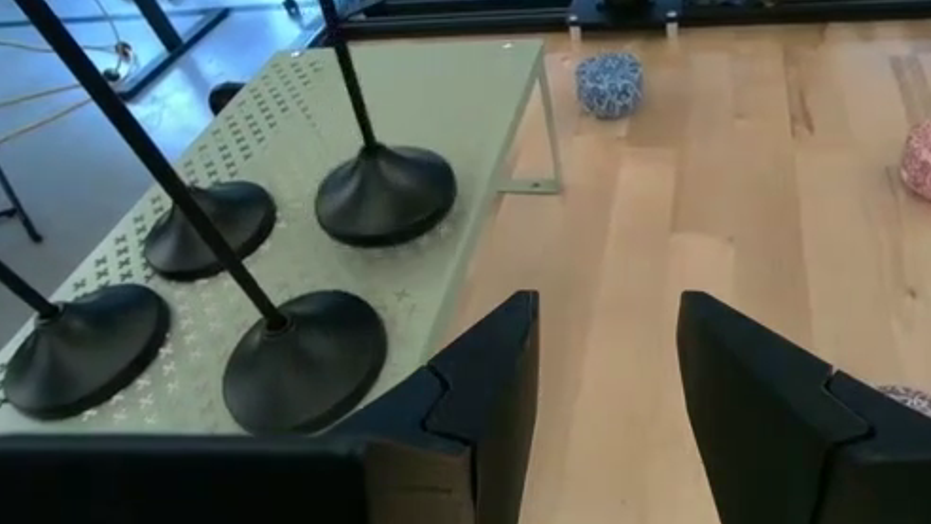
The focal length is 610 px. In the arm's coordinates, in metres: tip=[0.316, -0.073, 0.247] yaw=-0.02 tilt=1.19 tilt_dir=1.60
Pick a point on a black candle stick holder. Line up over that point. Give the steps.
Black candle stick holder: at (307, 358)
Where the gripper would land: below the image
Gap right in the image ≈ -0.120 m
Gap up in the image ≈ 0.073 m
Image right, in the arm's axes = (cos(yaw), sin(yaw)) = (cos(-0.02), sin(-0.02)) = (1.000, -0.020)
Image up, in the arm's axes = (-sin(yaw), cos(yaw)) = (0.020, 1.000)
Move = gap right · image right + gap up · image up = -0.120 · (1.000, -0.020) + 0.073 · (0.020, 1.000) = (-0.119, 0.075) m
Goal = tip + move = (0.316, -0.073) + (-0.119, 0.075) = (0.197, 0.002) m
Length of the move = √((-0.119)² + 0.075²) = 0.141 m
Lined up before the move (within 0.02 m)? 0.141 ≥ 0.02, so no
